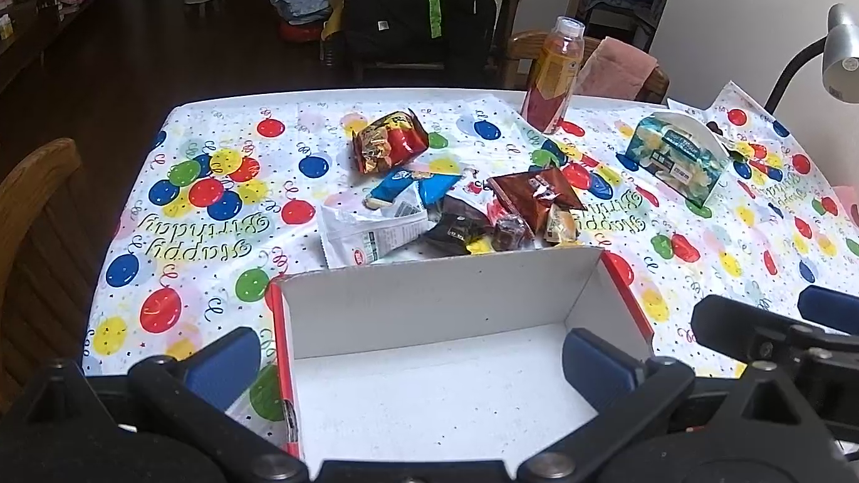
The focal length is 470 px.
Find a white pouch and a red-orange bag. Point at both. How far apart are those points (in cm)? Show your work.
White pouch: at (371, 235), depth ≈ 47.9 cm
Red-orange bag: at (390, 140), depth ≈ 56.5 cm
Difference across the image ≈ 11.5 cm
Depth difference = 56.5 - 47.9 = 8.6 cm
Distance = sqrt(difference across the image^2 + depth difference^2) = sqrt(11.5^2 + 8.6^2) = 14.4 cm
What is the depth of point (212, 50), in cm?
238.2
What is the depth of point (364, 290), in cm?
35.2
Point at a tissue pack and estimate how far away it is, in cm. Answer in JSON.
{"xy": [678, 158], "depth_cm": 63.7}
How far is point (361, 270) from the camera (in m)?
0.338
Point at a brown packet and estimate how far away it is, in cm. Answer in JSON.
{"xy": [534, 188], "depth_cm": 53.4}
